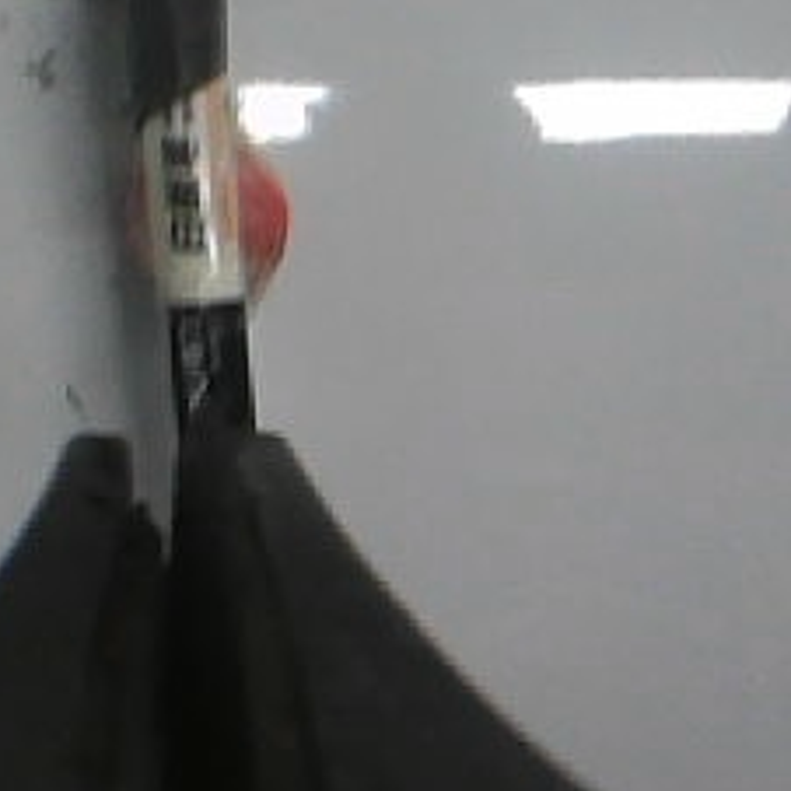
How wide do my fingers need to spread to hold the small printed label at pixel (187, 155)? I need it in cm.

1.6 cm

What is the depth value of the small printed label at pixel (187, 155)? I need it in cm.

29.7 cm

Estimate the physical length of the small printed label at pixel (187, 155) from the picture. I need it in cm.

3.6 cm

